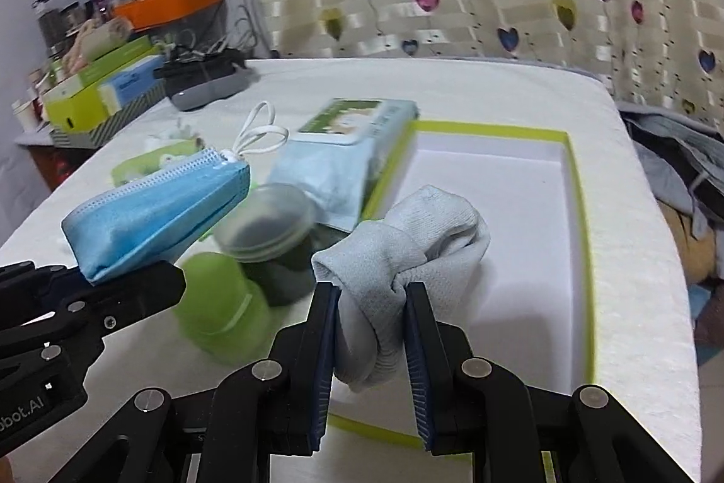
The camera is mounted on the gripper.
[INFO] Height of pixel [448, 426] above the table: 13.5 cm
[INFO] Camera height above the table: 21.2 cm
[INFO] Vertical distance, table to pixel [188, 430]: 14.2 cm
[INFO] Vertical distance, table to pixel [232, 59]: 5.1 cm
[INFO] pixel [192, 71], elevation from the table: 5.7 cm
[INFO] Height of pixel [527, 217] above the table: 0.0 cm
